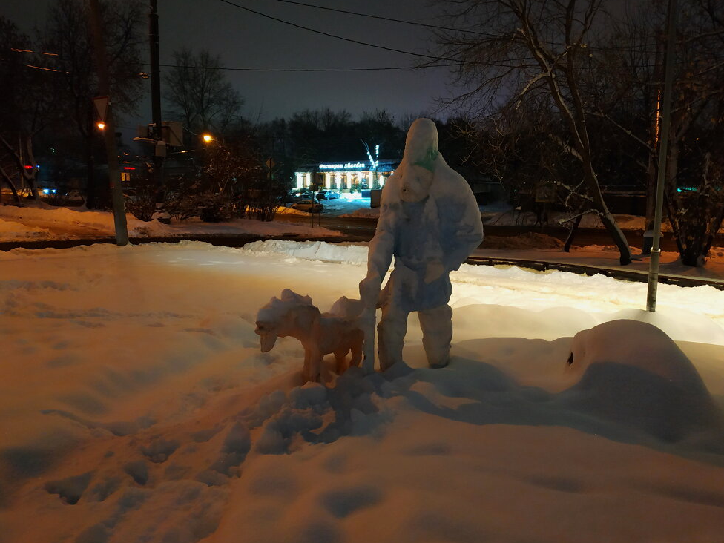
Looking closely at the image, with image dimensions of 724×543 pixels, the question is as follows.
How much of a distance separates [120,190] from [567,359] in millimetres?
13723

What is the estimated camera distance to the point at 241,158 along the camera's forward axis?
83.1 feet

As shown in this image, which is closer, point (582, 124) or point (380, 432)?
point (380, 432)

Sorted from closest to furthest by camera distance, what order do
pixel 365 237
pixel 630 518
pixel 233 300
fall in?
pixel 630 518 → pixel 233 300 → pixel 365 237

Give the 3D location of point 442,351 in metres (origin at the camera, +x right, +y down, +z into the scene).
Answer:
(0.72, 0.71, 4.46)

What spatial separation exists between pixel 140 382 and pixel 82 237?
49.5 ft

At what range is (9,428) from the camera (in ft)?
11.4

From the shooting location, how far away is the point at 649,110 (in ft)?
48.2

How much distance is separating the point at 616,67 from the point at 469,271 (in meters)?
6.76

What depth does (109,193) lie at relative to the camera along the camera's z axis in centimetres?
3180

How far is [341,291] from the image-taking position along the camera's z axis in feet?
29.3

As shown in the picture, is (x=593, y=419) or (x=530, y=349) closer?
(x=593, y=419)

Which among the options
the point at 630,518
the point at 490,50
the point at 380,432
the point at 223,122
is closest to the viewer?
the point at 630,518

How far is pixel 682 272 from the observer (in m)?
12.1

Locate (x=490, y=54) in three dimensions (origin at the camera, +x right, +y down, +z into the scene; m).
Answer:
(3.21, -5.41, 12.49)

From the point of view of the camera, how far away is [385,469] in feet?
9.23

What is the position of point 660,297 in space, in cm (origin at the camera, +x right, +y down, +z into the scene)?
(516, 45, 862)

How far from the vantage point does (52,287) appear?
8336 mm

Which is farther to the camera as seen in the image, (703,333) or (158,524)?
(703,333)

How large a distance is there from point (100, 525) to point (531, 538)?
2.10 metres

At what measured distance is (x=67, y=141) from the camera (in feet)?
128

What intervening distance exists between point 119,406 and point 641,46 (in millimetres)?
15132

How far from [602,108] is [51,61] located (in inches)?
1208
